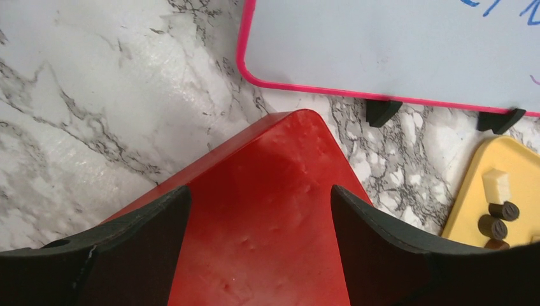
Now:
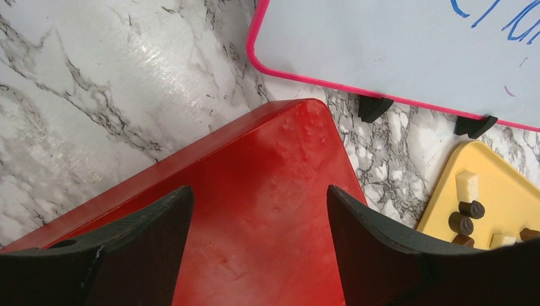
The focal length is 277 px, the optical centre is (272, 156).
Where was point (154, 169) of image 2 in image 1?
[155, 192]
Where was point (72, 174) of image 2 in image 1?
[75, 203]
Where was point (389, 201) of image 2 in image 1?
[408, 208]
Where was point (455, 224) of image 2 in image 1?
[486, 228]
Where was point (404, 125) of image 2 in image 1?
[418, 125]
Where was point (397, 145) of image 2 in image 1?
[413, 148]
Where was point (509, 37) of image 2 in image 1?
[530, 22]
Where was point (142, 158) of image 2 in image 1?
[142, 182]
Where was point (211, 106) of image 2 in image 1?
[208, 124]
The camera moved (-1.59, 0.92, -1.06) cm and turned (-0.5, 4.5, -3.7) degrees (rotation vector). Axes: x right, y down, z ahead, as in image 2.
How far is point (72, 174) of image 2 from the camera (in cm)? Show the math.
In image 1: (75, 203)
Lens distortion: small
Corrected for the turn = (75, 203) rotated by (0.5, -4.5, 3.7) degrees = (38, 189)
Shift in x = 38 − 72 = -34 px
Pixels from centre = 38 − 272 = -234 px
Depth = (focal length × move right − pixels from centre × move ahead) ÷ shift = (277 × (-1.59) − (-234) × (-1.06)) ÷ (-34) = (-440.43 − 248.04) ÷ (-34) = -688.47 ÷ (-34) = 20.2 cm
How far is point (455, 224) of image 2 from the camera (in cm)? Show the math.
In image 1: (486, 228)
Lens distortion: small
Corrected for the turn = (486, 228) rotated by (0.5, -4.5, 3.7) degrees = (448, 234)
Shift in y = 234 − 224 = 10 px
Pixels from centre = 234 − 156 = 78 px
Depth = (focal length × move down − pixels from centre × move ahead) ÷ shift = (277 × 0.92 − 78 × (-1.06)) ÷ 10 = (254.84 − (-82.68)) ÷ 10 = 337.52 ÷ 10 = 33.8 cm
